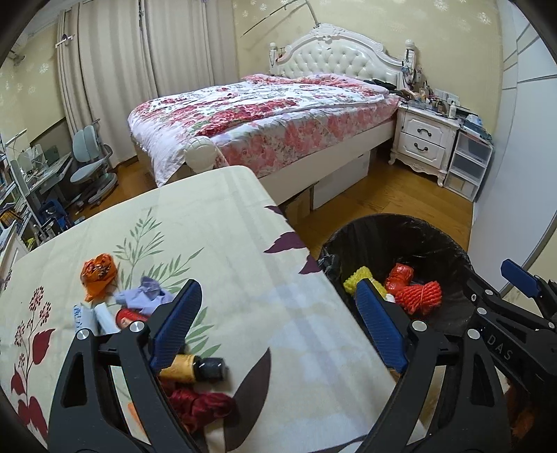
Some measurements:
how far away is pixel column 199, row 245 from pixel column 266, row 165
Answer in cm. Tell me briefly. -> Around 57.9 cm.
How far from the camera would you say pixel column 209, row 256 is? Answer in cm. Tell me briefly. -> Roughly 22.4 cm from the viewpoint.
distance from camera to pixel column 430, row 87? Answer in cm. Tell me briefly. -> Roughly 128.6 cm from the viewpoint.
